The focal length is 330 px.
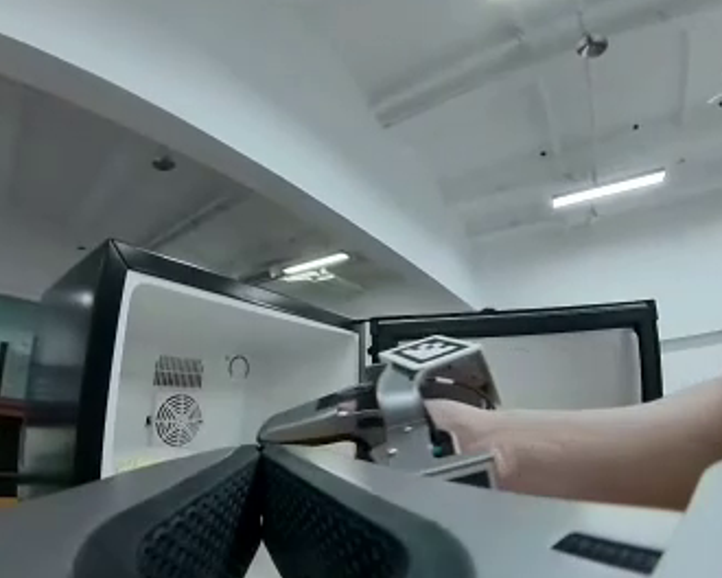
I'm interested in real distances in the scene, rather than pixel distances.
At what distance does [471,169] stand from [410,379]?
3987 mm

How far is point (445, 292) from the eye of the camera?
4.092 m

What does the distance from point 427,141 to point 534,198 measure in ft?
6.201

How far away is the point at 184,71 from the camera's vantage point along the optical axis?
1192 millimetres

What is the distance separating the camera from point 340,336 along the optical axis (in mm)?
497

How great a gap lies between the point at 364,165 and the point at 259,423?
7.871 feet

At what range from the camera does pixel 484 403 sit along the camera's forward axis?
27.5cm

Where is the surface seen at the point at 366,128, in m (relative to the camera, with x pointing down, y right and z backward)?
(-1.367, 0.096, -2.722)

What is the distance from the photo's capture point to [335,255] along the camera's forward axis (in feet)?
15.636

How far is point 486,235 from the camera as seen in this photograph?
500.9 cm

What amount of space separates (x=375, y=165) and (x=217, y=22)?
1648 mm

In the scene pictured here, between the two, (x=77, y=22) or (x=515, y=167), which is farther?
(x=515, y=167)

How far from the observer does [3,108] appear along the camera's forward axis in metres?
1.364

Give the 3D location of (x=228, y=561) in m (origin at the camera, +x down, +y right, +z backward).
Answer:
(0.082, -0.033, -0.076)

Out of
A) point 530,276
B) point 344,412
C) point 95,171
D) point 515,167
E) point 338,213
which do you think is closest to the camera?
point 344,412

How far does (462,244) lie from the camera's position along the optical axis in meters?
4.751

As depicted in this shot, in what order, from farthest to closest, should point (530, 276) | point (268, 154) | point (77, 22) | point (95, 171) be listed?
point (530, 276) > point (95, 171) > point (268, 154) > point (77, 22)

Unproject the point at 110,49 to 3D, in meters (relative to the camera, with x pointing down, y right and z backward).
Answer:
(-0.969, -0.904, -0.867)

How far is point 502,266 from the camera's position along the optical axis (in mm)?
4718

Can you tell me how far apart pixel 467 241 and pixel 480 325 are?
474.1cm

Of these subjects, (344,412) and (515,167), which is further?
(515,167)

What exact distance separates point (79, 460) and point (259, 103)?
74.29 inches

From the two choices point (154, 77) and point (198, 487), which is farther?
point (154, 77)
